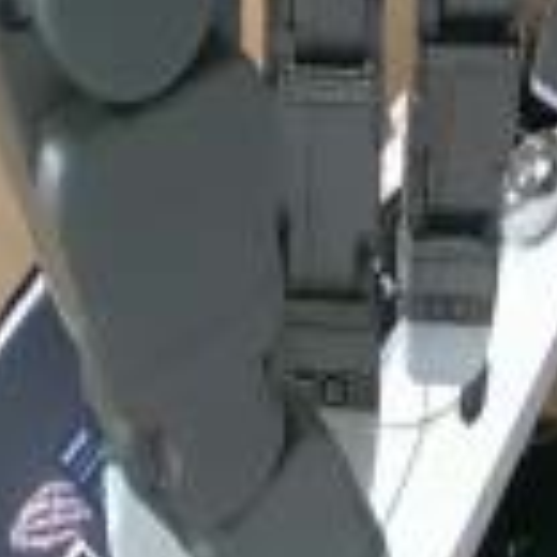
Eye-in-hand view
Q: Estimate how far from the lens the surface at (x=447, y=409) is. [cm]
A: roughly 78.6cm
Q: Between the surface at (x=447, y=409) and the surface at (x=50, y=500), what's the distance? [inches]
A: roughly 19.1in
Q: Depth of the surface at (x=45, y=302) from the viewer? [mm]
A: roughly 936mm
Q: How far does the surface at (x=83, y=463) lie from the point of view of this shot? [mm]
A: roughly 925mm
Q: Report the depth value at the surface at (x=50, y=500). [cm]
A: roughly 91.4cm
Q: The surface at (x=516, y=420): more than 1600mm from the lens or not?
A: no
